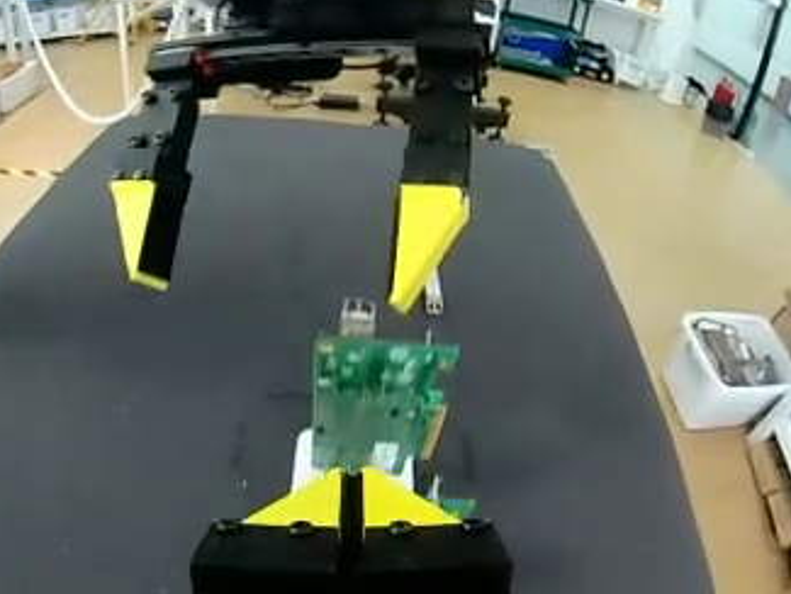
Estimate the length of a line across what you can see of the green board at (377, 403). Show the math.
True size ≈ 6.6 cm
Endpoints: (315, 402), (447, 406)
Size in pixels = √((447 - 315)² + (406 - 402)²) = 132 px
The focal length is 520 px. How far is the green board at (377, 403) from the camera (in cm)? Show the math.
Distance from the camera = focal length × true size / size in pixels = 520 × 6.6 / 132 = 26.0 cm
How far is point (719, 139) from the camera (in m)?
3.150
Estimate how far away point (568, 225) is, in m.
0.594
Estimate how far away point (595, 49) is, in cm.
351.7
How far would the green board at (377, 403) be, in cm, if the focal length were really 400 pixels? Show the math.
Distance from the camera = focal length × true size / size in pixels = 400 × 6.6 / 132 = 20.0 cm
